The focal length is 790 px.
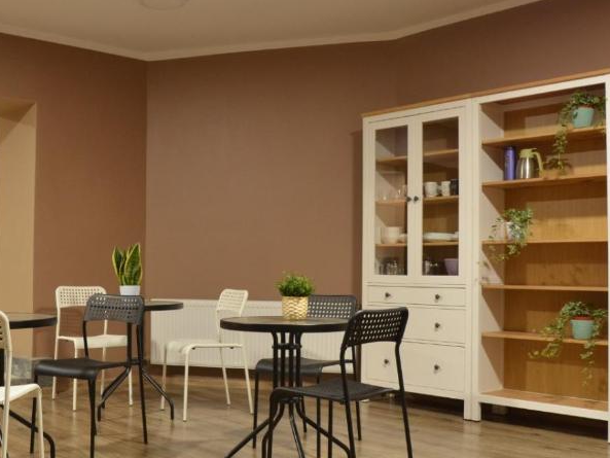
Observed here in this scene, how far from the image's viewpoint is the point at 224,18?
581 centimetres

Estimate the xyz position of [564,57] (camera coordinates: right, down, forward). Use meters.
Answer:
(1.67, -1.11, 5.17)

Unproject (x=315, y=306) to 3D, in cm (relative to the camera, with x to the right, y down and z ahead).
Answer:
(6, 42, 434)

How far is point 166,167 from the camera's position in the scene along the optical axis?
6802 millimetres

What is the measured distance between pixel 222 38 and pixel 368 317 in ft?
12.7

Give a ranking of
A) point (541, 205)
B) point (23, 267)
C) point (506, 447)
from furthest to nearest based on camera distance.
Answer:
point (23, 267) → point (541, 205) → point (506, 447)

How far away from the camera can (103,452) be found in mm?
4053

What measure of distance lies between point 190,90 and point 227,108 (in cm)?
39

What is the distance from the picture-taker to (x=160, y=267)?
6.77m

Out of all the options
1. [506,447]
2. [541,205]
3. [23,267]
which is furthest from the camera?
[23,267]

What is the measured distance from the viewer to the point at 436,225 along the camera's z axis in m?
5.30

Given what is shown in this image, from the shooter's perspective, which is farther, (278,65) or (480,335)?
(278,65)

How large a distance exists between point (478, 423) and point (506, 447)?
2.16 ft

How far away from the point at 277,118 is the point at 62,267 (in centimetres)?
210

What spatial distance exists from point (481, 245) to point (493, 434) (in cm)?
120

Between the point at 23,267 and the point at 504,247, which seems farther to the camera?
the point at 23,267

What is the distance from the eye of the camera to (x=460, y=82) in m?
5.74

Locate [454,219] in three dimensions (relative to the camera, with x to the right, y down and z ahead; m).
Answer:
(0.98, -0.06, 5.23)

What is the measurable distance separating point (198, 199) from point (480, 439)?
3245mm

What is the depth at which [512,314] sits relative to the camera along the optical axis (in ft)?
17.4

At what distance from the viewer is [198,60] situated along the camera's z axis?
6.71m

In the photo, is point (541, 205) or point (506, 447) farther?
point (541, 205)

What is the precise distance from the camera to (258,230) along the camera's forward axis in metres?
6.49
